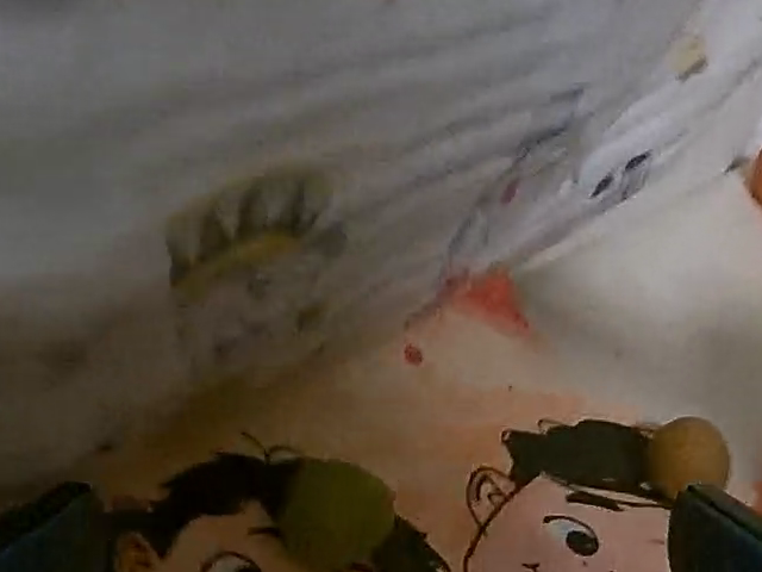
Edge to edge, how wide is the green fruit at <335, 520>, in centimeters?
2.5 centimeters
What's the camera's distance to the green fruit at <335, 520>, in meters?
0.197 meters
